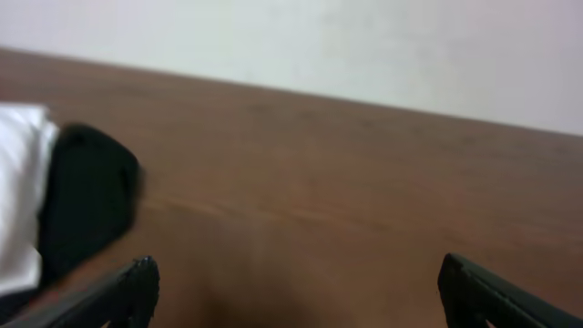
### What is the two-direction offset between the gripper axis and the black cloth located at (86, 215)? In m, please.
left by 0.170 and down by 0.071

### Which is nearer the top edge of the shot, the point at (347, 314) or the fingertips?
the fingertips

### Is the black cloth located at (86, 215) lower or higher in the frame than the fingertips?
higher

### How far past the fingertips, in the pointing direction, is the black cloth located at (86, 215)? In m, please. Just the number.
0.126

